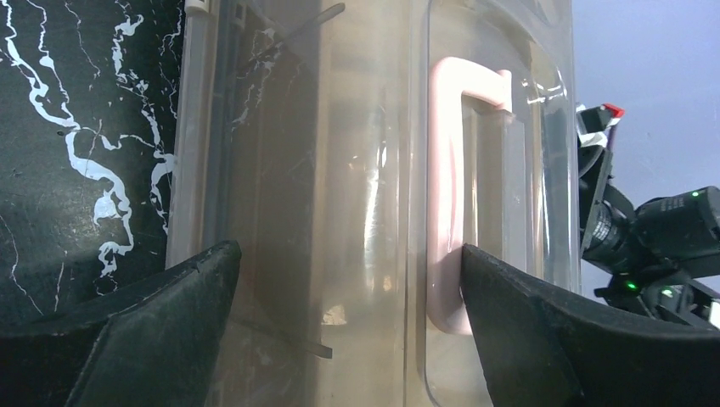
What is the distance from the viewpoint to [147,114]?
26.6 cm

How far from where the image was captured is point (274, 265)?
13.8 cm

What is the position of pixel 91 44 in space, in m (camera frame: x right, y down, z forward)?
(-0.178, -0.111, 0.246)

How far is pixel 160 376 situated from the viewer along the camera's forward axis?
88 mm

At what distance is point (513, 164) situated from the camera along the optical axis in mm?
177

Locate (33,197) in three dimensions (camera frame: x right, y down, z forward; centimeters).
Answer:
(-19.7, -0.6, 22.3)

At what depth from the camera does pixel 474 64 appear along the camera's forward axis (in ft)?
0.518

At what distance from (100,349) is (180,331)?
0.106ft

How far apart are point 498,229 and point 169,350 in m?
0.140

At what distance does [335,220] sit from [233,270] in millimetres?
47

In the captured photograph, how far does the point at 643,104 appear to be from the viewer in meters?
0.629

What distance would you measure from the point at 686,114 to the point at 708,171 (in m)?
0.100

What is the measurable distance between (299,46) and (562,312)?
12.3cm

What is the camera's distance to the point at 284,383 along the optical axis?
128 millimetres

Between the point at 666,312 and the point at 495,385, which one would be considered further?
the point at 666,312

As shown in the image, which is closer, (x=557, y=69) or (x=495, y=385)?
(x=495, y=385)

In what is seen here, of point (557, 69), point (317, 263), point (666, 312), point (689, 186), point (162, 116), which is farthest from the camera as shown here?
point (689, 186)

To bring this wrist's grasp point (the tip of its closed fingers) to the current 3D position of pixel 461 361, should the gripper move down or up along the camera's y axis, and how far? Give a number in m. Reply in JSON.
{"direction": "down", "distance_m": 0.042}

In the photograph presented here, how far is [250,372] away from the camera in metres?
0.142

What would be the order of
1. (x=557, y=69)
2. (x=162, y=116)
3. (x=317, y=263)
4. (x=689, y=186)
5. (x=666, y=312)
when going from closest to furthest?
1. (x=317, y=263)
2. (x=557, y=69)
3. (x=162, y=116)
4. (x=666, y=312)
5. (x=689, y=186)

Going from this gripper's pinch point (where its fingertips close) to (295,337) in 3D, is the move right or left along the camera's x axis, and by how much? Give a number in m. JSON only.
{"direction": "left", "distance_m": 0.018}

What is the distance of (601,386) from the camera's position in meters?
0.065

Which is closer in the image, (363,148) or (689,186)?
(363,148)

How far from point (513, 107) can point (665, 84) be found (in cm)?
62.9

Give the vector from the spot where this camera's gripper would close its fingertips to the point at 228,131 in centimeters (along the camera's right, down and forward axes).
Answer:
(-5.7, -5.4, 2.6)

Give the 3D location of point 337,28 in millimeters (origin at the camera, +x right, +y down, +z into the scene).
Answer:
(-6, -64, 131)

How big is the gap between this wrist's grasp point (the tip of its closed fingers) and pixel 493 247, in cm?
6.8
